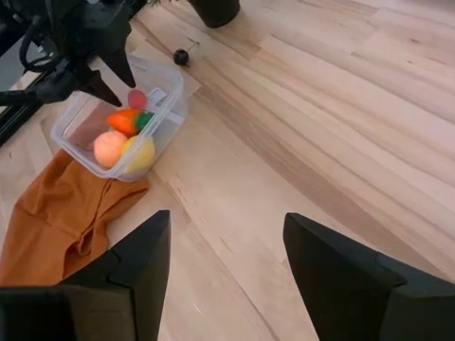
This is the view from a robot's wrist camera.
**Determine whether the orange ball seen at (108, 143) lies to the right or left of the gripper in image coordinates.**
left

**The spot occupied by the orange ball seen at (108, 143) is where the yellow lemon seen at (142, 160) needs to end up; what move in the camera's left/right, up/down and forward/back directions gets it there? I need it in millimeters. Count right and up and forward as positive.**
[-51, +25, +22]

